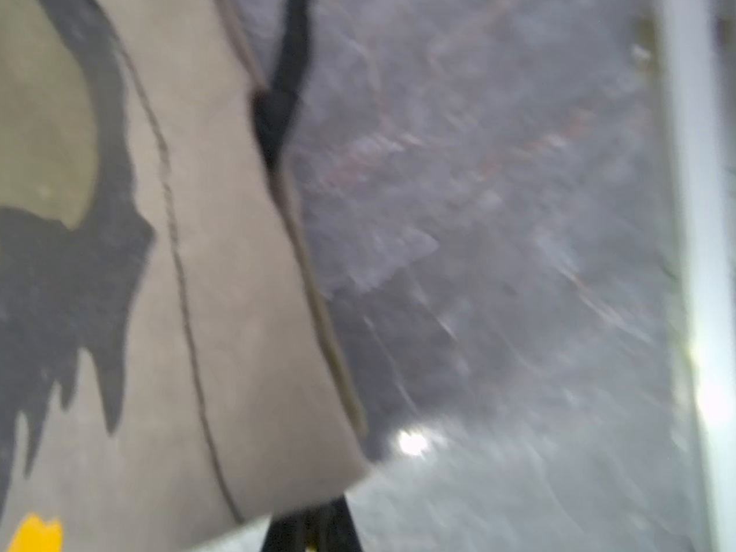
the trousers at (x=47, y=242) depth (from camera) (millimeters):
81
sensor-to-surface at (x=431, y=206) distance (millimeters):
89
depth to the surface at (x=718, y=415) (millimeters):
126
